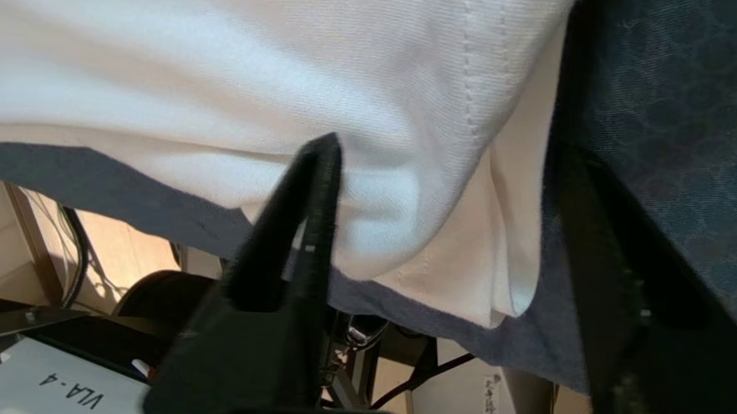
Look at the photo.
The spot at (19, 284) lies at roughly 63.7in from the camera.
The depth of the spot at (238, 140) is 5.3in.
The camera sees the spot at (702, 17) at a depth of 3.6in.
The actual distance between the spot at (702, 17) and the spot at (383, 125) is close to 2.5in.
